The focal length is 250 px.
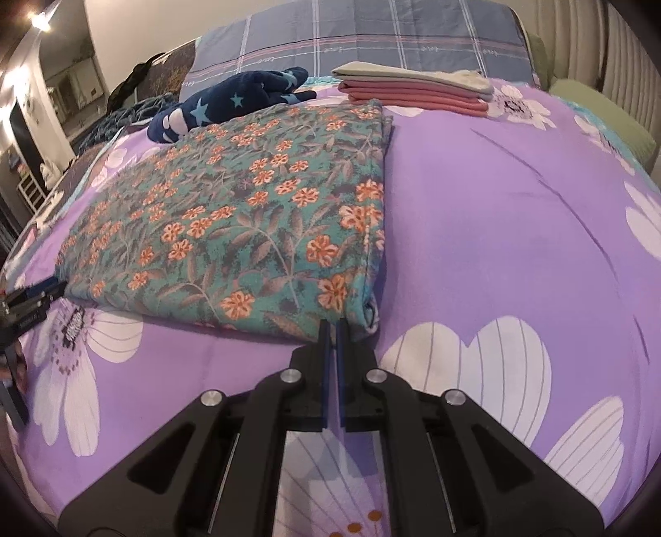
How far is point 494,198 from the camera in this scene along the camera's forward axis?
0.137 m

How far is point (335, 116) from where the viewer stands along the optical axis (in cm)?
25.0

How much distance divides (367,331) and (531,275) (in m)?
0.092

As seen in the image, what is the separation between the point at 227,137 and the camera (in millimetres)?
288

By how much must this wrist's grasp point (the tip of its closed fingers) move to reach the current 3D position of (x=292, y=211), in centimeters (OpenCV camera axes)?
(-2.5, -6.9, 3.0)

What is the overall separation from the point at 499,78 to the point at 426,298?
1035mm

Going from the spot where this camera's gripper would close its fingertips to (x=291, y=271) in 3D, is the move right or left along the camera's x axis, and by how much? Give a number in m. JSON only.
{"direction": "left", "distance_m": 0.022}

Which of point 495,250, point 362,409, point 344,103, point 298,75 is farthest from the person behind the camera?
point 298,75

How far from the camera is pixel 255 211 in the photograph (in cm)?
16.8

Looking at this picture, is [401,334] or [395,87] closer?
[401,334]

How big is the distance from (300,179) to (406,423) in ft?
0.559

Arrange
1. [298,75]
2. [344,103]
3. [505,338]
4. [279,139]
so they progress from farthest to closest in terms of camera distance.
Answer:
[298,75] → [344,103] → [279,139] → [505,338]

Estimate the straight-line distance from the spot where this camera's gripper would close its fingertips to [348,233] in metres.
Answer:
0.053

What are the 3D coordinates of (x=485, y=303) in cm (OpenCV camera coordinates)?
(7.2, 1.9, 10.2)

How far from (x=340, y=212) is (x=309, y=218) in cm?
1.9

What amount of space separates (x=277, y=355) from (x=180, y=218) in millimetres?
148

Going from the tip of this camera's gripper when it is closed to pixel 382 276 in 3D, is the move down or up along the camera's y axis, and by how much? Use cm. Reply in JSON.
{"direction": "up", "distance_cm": 3.0}

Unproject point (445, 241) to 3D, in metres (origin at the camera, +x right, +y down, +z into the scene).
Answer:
(0.061, -0.011, 0.126)

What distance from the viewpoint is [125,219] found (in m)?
0.213

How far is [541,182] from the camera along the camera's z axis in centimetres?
13.6

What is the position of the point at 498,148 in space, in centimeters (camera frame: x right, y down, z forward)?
(15.2, -10.4, 17.6)

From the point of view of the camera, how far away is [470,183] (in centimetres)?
15.1

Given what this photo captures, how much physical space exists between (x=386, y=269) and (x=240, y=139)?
0.840 feet

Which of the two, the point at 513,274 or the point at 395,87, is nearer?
the point at 513,274

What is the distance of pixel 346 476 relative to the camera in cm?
7.5

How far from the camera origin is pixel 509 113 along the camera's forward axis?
1.161 ft

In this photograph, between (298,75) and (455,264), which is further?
(298,75)
